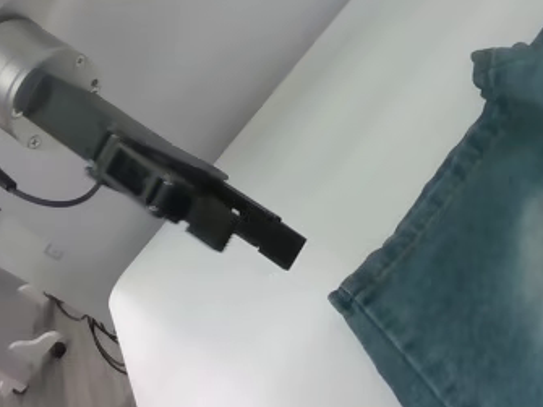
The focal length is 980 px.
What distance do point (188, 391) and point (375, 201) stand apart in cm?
17.0

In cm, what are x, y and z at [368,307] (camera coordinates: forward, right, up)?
(51.6, 5.1, -5.5)

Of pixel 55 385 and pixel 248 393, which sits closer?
pixel 248 393

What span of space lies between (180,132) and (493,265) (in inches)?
17.79

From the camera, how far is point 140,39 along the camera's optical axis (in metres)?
0.82

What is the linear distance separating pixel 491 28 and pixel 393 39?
0.417ft

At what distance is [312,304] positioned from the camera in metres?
0.57

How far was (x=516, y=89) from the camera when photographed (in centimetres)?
51.3

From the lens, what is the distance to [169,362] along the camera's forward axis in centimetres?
67.9

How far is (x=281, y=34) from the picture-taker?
85.5cm

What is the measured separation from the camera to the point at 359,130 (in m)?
0.67

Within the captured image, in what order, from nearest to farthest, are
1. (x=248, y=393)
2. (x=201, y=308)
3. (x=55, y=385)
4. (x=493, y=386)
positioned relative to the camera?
1. (x=493, y=386)
2. (x=248, y=393)
3. (x=201, y=308)
4. (x=55, y=385)

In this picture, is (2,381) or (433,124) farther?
(2,381)

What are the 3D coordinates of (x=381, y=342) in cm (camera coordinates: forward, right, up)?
(48.6, 5.5, -6.9)

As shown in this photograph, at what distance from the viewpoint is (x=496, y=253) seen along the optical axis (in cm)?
45.8

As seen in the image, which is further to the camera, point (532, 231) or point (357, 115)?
point (357, 115)

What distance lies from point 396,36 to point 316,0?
0.492 ft

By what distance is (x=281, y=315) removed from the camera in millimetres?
591

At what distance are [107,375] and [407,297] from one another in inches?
83.06

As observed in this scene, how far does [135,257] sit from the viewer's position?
897mm

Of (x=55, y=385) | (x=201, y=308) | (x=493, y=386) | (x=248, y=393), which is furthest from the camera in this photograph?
(x=55, y=385)

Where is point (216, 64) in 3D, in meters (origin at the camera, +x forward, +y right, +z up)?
(0.846, -0.048, 0.121)

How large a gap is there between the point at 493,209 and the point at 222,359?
216 millimetres
